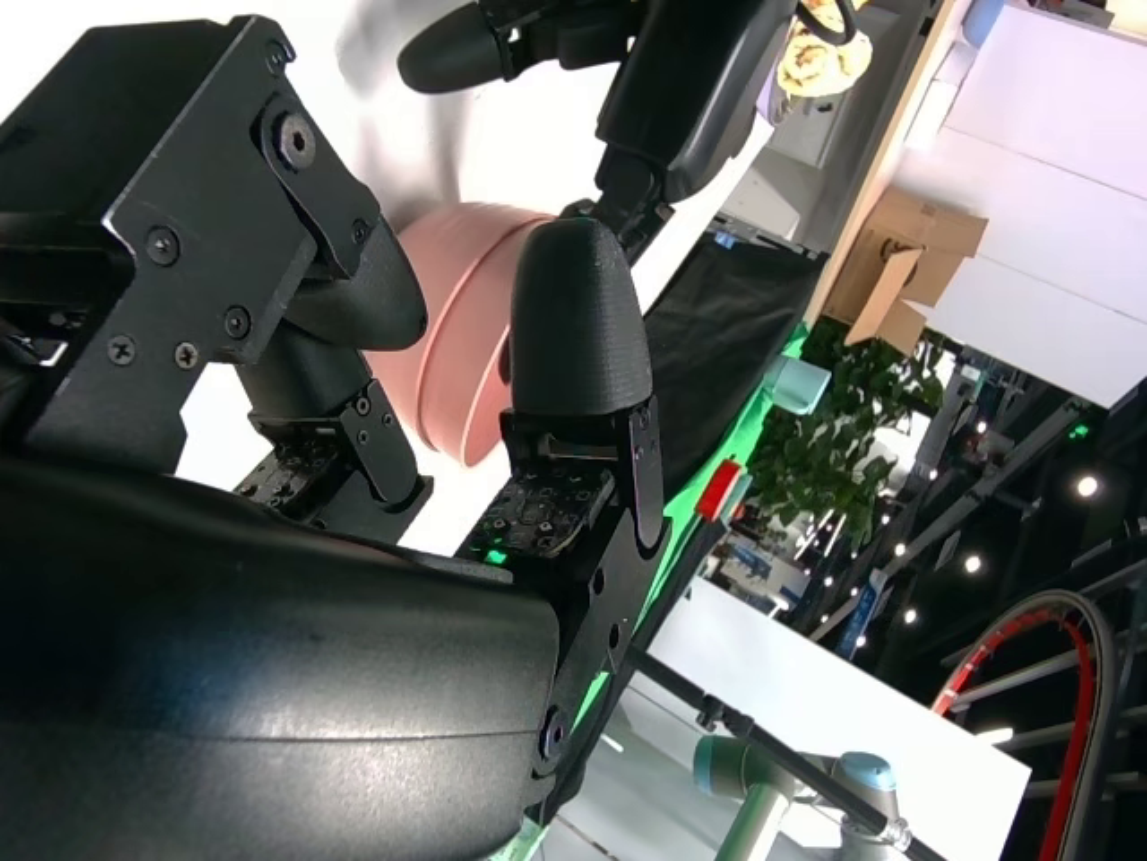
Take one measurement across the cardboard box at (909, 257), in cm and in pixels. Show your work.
True size ≈ 43.6 cm
Opposite edges: (866, 339), (937, 205)
Size in pixels = √((937 − 866)² + (339 − 205)²) = 152 px
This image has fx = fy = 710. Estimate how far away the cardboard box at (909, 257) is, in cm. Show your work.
Depth = focal length × true size / size in pixels = 710 × 43.6 / 152 = 203.7 cm
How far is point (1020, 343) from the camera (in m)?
2.373
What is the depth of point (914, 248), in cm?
201.9
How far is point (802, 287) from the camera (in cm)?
113.0
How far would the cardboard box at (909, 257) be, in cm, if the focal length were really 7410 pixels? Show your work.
Depth = focal length × true size / size in pixels = 7410 × 43.6 / 152 = 2125.5 cm
